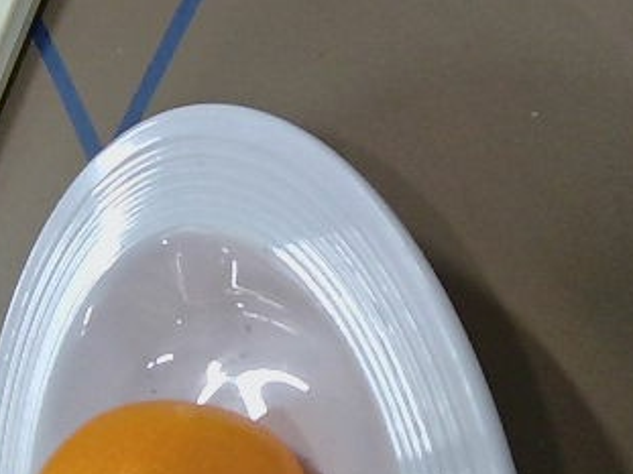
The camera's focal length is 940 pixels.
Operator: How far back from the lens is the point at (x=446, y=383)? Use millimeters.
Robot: 157
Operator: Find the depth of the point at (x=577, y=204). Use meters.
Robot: 0.181
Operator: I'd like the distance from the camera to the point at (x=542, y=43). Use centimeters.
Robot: 18.9
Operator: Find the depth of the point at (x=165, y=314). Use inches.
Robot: 10.1
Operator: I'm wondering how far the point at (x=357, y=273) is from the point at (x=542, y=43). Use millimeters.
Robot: 61
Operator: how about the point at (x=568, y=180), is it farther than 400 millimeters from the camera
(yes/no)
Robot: no
